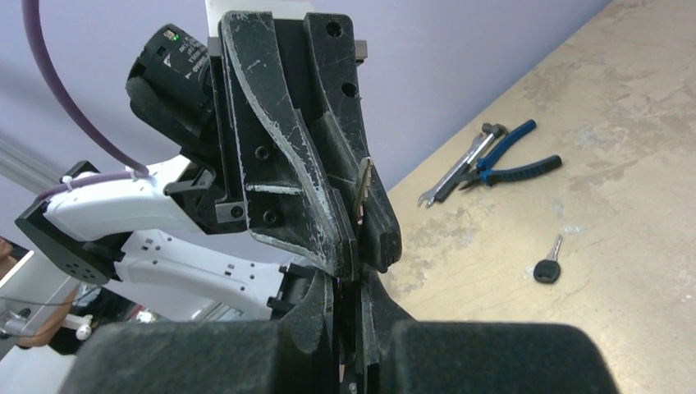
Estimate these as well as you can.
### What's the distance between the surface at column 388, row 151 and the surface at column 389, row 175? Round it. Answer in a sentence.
My estimate is 2 inches.

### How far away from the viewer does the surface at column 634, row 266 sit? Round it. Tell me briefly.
14 inches.

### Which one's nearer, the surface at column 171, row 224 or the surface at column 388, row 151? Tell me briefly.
The surface at column 171, row 224.

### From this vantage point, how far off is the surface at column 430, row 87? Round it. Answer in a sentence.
I'd say 26 inches.

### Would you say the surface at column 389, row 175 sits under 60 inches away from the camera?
Yep

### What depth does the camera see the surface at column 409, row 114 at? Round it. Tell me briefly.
Maybe 27 inches.

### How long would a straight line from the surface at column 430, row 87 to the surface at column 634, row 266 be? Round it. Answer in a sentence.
They're about 18 inches apart.

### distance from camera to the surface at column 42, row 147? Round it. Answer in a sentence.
I'd estimate 23 inches.

